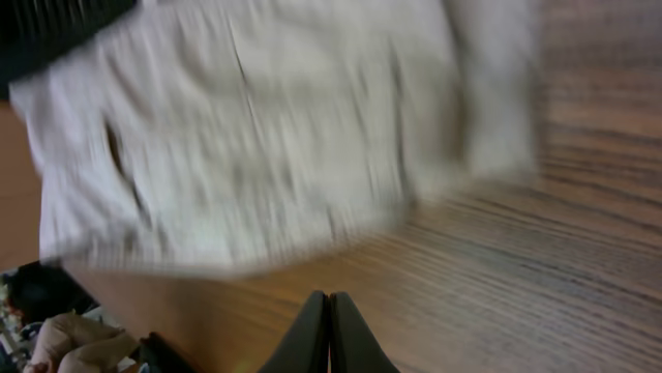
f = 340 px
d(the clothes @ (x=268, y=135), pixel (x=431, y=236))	131 mm
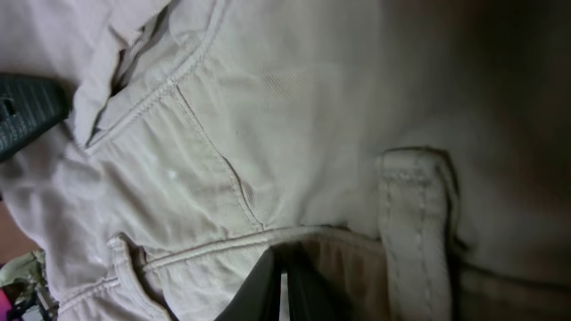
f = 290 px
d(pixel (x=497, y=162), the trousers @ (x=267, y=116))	64 mm
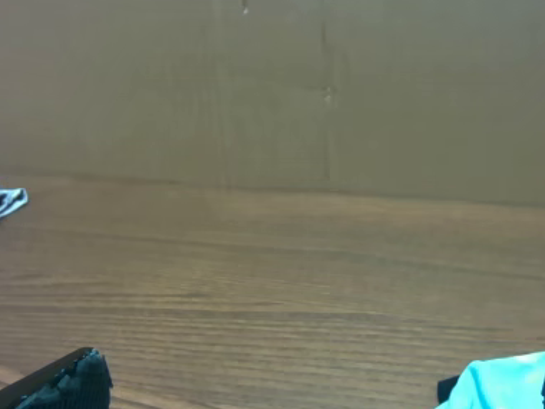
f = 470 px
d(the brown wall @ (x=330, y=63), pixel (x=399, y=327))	346 mm
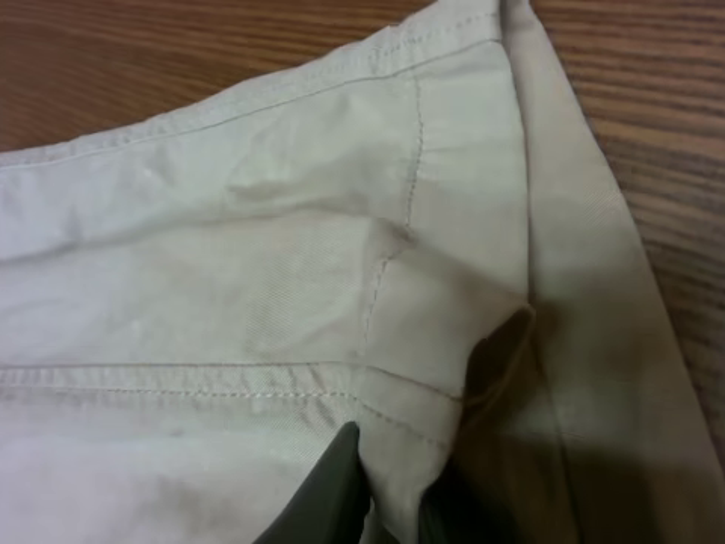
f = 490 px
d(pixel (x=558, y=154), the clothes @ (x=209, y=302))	106 mm
